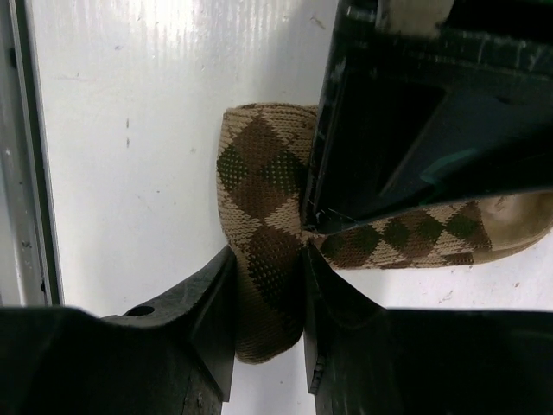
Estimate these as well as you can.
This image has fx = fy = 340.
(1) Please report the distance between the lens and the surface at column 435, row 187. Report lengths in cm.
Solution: 9.8
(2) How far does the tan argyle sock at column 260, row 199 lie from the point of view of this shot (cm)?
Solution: 11.8
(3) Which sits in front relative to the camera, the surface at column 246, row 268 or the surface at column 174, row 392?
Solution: surface at column 174, row 392
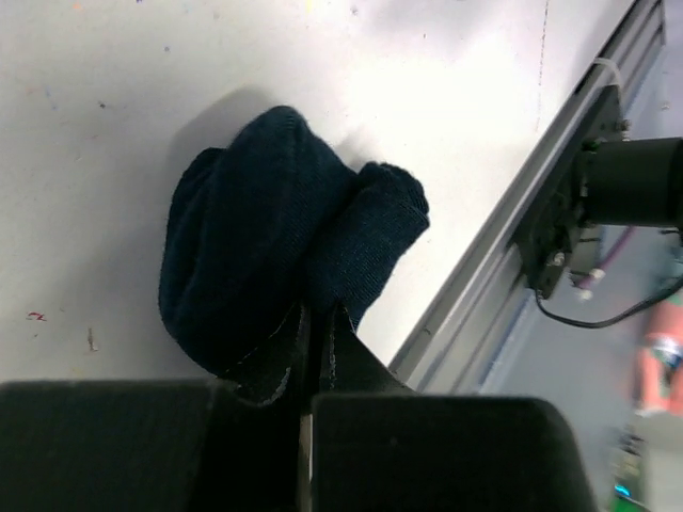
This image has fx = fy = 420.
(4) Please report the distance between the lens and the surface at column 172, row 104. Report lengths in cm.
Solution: 11.9
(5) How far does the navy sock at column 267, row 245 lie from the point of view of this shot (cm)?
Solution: 11.8
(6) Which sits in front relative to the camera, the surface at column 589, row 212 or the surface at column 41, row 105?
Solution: surface at column 41, row 105
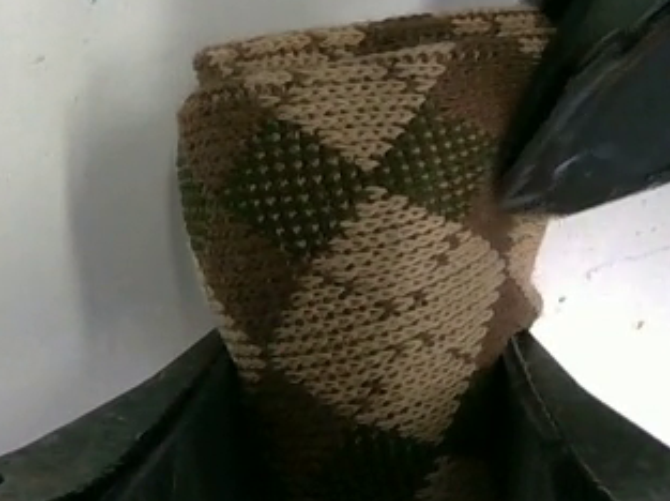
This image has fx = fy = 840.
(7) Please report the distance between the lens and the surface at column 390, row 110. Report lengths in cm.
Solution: 10.1
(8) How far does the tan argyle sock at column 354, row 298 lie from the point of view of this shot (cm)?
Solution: 10.6
